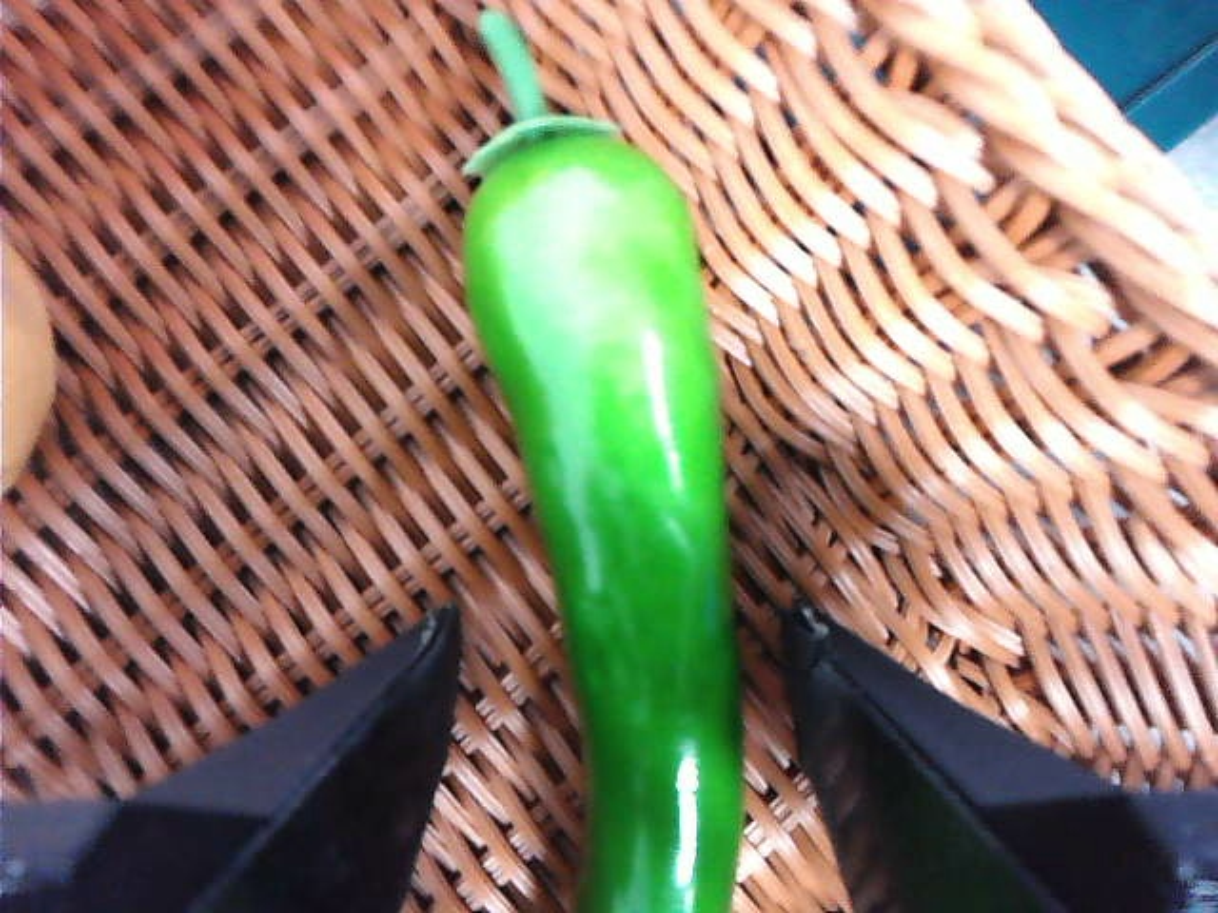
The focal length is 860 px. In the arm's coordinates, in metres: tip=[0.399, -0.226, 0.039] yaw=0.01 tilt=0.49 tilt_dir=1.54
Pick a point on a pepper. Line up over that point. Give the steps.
Pepper: at (609, 512)
Spot straight below the gripper: (630, 665)
Offset right in the picture ≈ -0.003 m
Offset up in the picture ≈ 0.021 m
Picture right, in the arm's axes = (cos(yaw), sin(yaw)) = (cos(0.01), sin(0.01)) = (1.000, 0.010)
Picture up, in the arm's axes = (-sin(yaw), cos(yaw)) = (-0.010, 1.000)
Move = offset right * picture right + offset up * picture up = -0.003 * (1.000, 0.010) + 0.021 * (-0.010, 1.000) = (-0.003, 0.021) m
Target = tip + move = (0.399, -0.226) + (-0.003, 0.021) = (0.396, -0.205) m
Length of the move = sqrt((-0.003)^2 + 0.021^2) = 0.021 m
Lined up to begin with (within 0.02 m)? 0.021 >= 0.02, so no
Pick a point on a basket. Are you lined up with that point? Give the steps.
Basket: at (286, 379)
Spot straight below the gripper: (630, 665)
Offset right in the picture ≈ -0.055 m
Offset up in the picture ≈ 0.045 m
Picture right, in the arm's axes = (cos(yaw), sin(yaw)) = (cos(0.01), sin(0.01)) = (1.000, 0.010)
Picture up, in the arm's axes = (-sin(yaw), cos(yaw)) = (-0.010, 1.000)
Move = offset right * picture right + offset up * picture up = -0.055 * (1.000, 0.010) + 0.045 * (-0.010, 1.000) = (-0.055, 0.044) m
Target = tip + move = (0.399, -0.226) + (-0.055, 0.044) = (0.344, -0.182) m
Length of the move = sqrt((-0.055)^2 + 0.044^2) = 0.070 m
Lined up (within 0.02 m)? 0.070 >= 0.02, so no
